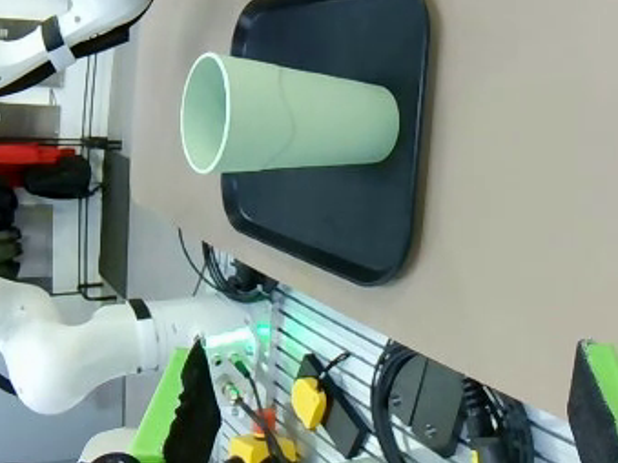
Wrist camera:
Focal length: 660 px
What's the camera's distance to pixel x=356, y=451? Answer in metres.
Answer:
0.846 metres.
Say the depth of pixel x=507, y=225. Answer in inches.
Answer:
17.3 inches.
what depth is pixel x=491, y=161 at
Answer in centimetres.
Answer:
44.8 centimetres.
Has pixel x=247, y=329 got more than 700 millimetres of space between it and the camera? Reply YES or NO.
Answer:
YES.
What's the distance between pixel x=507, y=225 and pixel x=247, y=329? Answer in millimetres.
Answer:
651 millimetres.
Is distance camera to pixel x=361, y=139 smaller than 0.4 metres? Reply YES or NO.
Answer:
NO.
